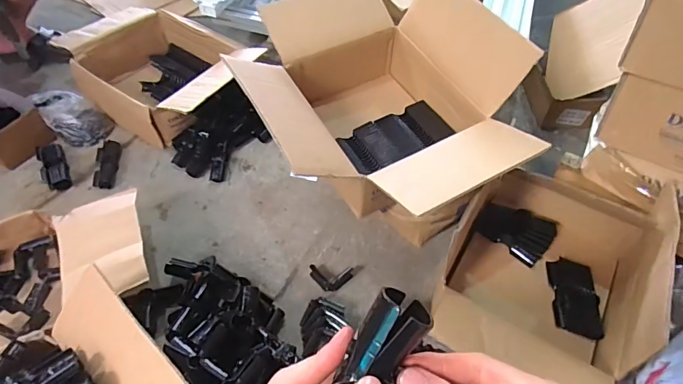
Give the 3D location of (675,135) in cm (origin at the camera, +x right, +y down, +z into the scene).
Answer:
(49.7, -8.4, 65.1)

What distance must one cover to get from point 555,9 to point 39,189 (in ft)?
4.980

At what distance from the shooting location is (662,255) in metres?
0.631

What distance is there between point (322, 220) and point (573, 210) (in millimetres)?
558

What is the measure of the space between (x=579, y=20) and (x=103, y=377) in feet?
4.092

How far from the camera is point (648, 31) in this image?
58.9 centimetres

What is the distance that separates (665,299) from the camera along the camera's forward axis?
566 mm

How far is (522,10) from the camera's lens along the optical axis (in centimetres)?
110.0

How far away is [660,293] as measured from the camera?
581 mm

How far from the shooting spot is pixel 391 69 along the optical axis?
3.290 ft

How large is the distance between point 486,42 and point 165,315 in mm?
762

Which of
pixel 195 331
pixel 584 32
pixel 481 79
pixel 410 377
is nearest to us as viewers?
pixel 410 377

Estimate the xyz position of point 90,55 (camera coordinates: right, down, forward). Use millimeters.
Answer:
(-649, -354, 1133)

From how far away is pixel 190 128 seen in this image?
1.059 meters

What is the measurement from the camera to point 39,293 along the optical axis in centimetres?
80.1

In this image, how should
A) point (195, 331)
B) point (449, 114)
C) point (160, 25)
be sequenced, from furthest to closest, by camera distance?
point (160, 25)
point (449, 114)
point (195, 331)

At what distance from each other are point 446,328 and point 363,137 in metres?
0.421

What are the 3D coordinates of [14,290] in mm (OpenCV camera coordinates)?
(-594, 180, 794)

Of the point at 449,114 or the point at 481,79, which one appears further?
the point at 449,114

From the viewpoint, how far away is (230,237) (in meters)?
0.921

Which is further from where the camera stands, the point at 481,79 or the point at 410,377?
the point at 481,79

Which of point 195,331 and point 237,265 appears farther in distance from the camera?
point 237,265
